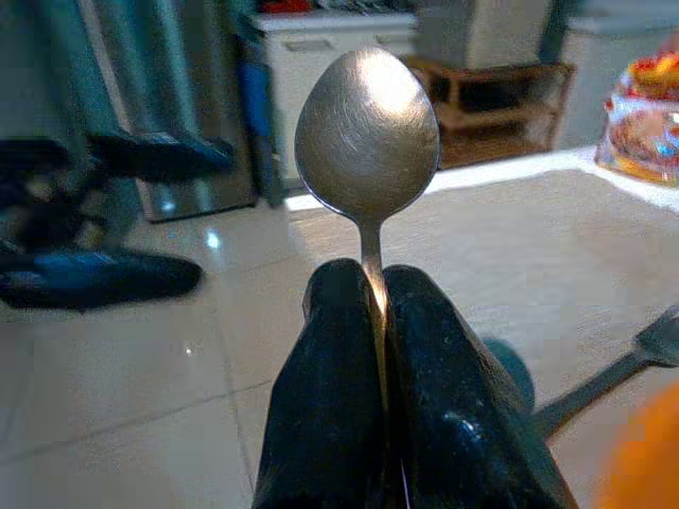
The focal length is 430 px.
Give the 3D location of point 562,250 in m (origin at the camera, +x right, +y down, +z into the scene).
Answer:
(0.181, 0.001, 0.348)

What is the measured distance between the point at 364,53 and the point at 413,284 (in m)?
0.07

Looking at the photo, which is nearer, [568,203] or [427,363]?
[427,363]

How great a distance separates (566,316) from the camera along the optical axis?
27.6cm

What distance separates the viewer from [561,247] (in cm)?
35.2

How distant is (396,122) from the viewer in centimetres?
11.4

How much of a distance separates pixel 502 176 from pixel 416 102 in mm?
392

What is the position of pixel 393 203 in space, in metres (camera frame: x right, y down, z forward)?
(0.014, -0.012, 0.113)

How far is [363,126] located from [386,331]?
60 mm

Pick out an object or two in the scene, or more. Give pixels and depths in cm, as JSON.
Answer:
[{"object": "spoon", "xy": [367, 132], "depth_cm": 11.4}]

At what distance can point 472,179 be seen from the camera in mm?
465

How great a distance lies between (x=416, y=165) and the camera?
0.374ft

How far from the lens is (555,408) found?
207 millimetres

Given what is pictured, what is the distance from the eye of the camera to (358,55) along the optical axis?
0.12 metres

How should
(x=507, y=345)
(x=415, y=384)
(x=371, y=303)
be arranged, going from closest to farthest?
(x=415, y=384), (x=371, y=303), (x=507, y=345)

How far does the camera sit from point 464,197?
1.402ft

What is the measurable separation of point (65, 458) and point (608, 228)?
42.05 inches

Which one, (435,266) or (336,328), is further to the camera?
(435,266)
